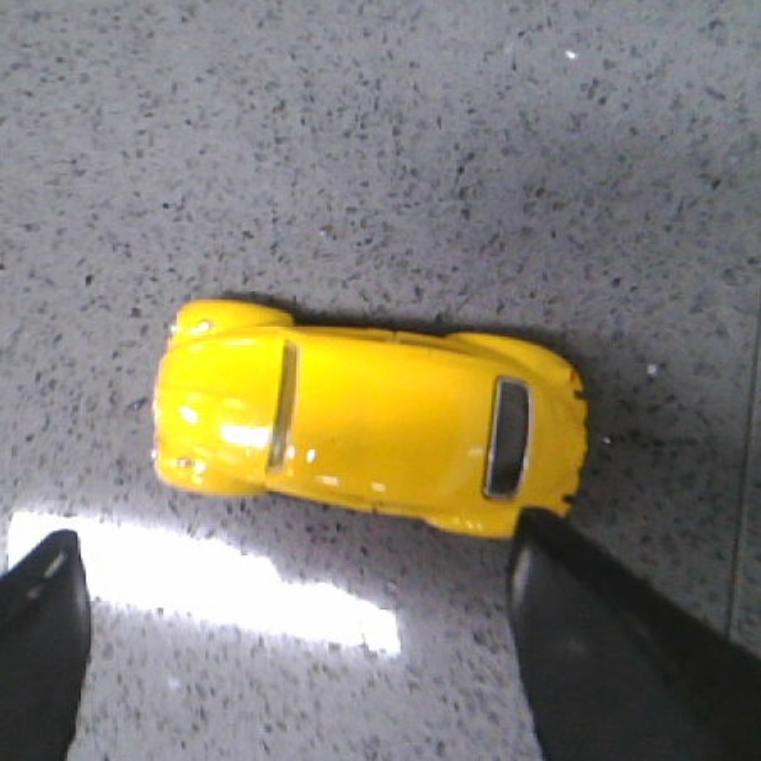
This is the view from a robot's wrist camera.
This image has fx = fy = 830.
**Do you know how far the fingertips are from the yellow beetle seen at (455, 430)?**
roughly 7.2 cm

